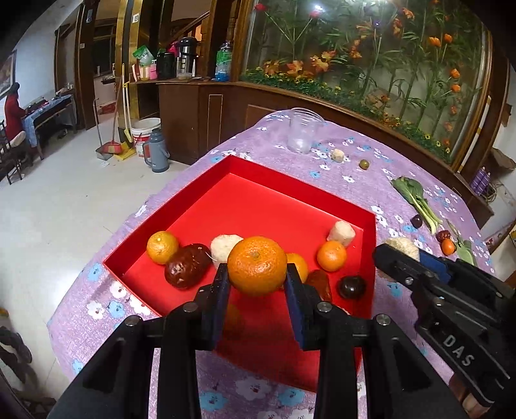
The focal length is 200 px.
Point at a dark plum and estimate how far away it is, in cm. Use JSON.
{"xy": [351, 287], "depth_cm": 17.5}
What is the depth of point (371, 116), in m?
1.052
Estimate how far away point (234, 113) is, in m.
1.335
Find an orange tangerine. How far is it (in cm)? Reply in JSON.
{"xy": [256, 266], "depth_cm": 10.3}
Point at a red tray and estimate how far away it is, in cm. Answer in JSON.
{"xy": [258, 180], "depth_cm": 29.9}
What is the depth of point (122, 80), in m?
1.183
